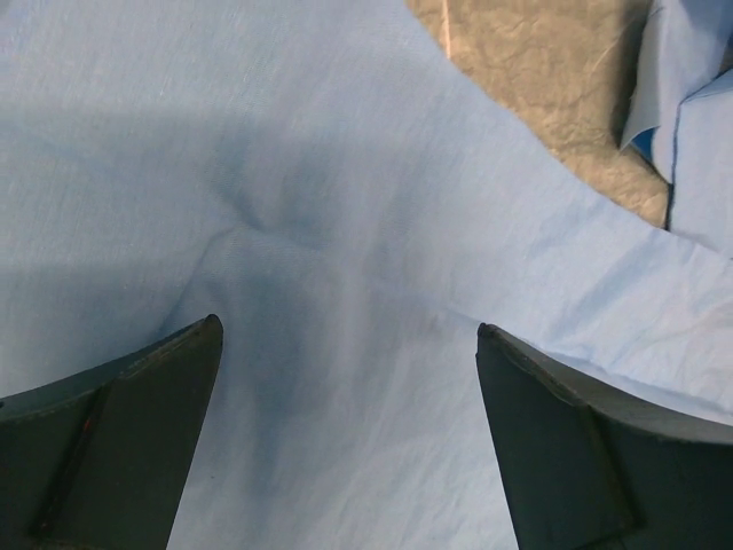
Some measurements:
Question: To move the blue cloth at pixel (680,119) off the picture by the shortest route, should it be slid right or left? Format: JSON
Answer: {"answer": "right"}

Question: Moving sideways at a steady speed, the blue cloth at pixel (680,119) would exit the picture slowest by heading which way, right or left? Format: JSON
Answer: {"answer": "left"}

